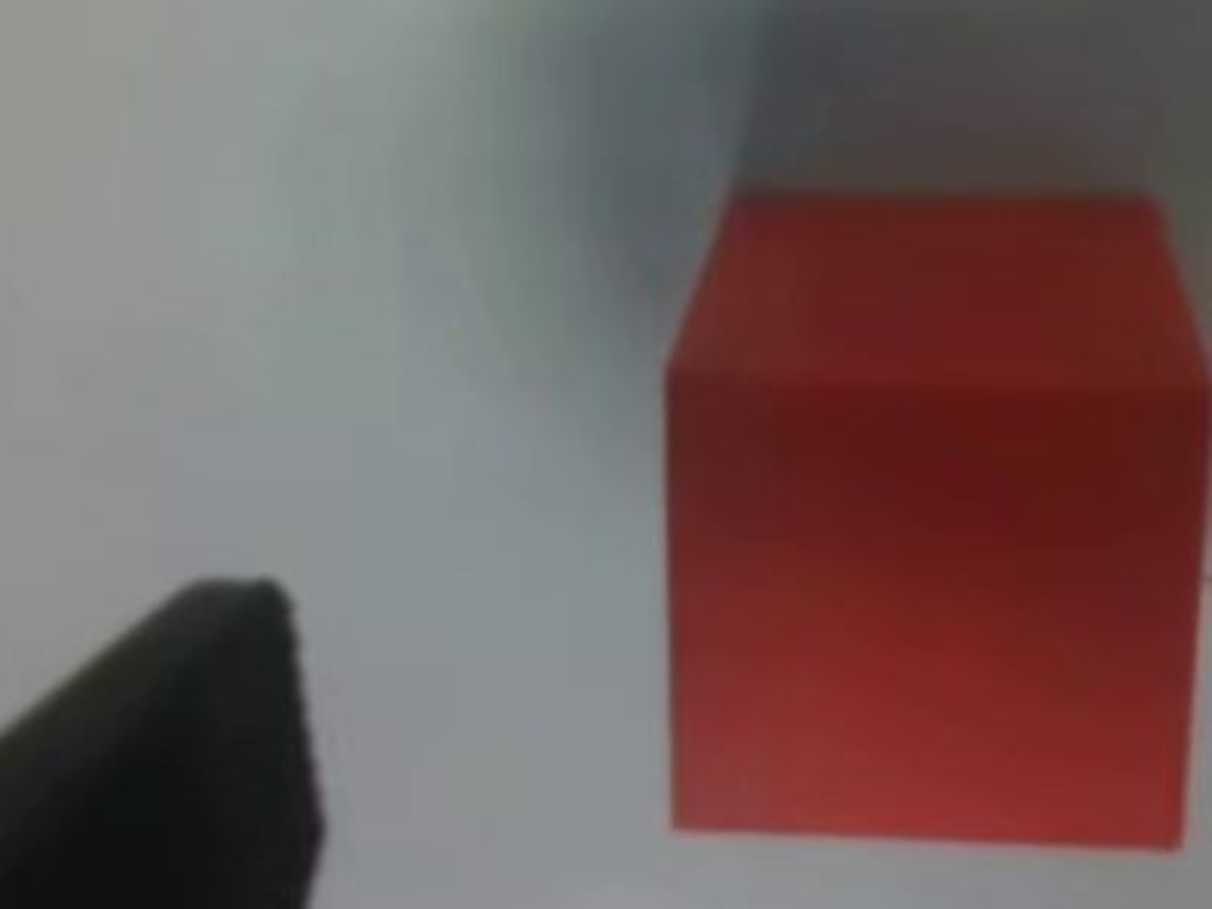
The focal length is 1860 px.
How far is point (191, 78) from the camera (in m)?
0.166
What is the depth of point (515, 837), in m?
0.184
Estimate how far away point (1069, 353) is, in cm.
12.9
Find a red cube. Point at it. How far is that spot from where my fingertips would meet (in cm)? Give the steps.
Where the fingertips would meet: pixel (889, 647), depth: about 12.0 cm
Red cube: pixel (944, 402), depth: about 12.4 cm
Ahead = object depth - fingertip depth = 12.4 - 12.0 = 0.4 cm
Right of the fingertips: about 0.4 cm
Down from the fingertips: about -1.5 cm
Distance = sqrt(ahead^2 + right^2 + down^2) = sqrt(0.4^2 + 0.4^2 + (-1.5)^2) = 1.6 cm
